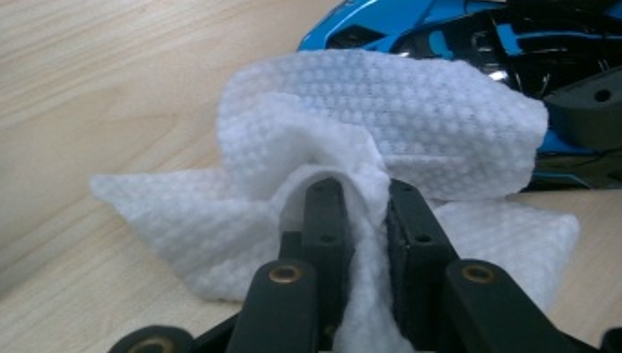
Query: What is the Euclidean distance between the car @ (444,31) and the white wipe @ (410,124)? A rough figure will do. Write numbers in words.
Result: Fifty-two millimetres
Query: Depth reading at the point at (86,250)? A rough figure will do. Write numbers in words.
Result: One hundred eight millimetres
Query: What distance separates the point at (590,233) from the point at (517,213)? A rough figure will do. Write numbers in words.
Result: Forty-seven millimetres
